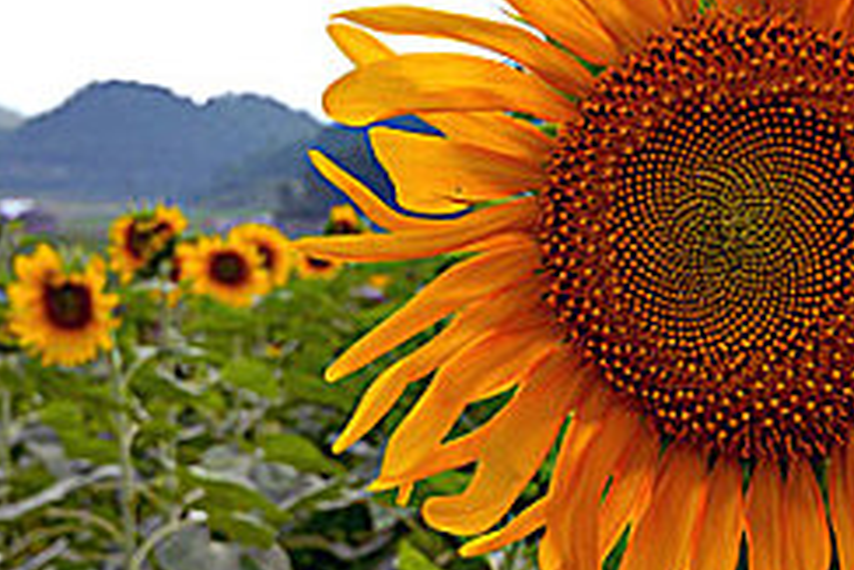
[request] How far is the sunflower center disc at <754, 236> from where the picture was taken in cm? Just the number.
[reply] 46.7
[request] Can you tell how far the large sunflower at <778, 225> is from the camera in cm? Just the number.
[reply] 46.5
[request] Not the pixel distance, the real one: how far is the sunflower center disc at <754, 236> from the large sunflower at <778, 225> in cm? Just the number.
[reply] 0.7
